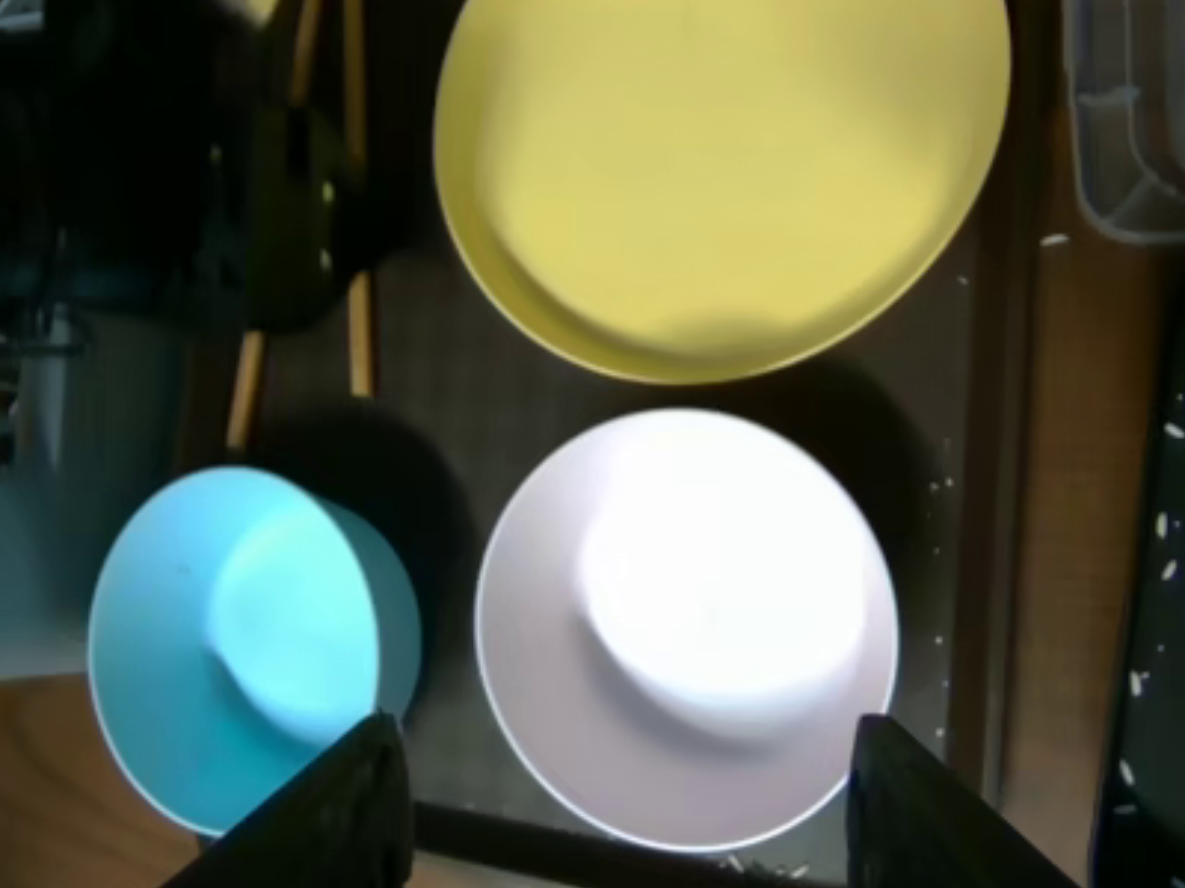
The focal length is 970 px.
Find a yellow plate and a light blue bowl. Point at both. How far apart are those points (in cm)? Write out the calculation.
Yellow plate: at (721, 113), depth ≈ 31.5 cm
Light blue bowl: at (253, 643), depth ≈ 36.4 cm
Difference in the image plane ≈ 25.2 cm
Depth difference = 36.4 − 31.5 = 4.9 cm
Total distance = √(difference in the image plane² + depth difference²) = √(25.2² + 4.9²) = 25.7 cm
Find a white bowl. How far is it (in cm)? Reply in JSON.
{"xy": [688, 673], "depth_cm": 30.4}
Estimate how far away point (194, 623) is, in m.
0.36
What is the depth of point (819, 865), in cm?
28.9
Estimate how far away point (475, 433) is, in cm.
33.9
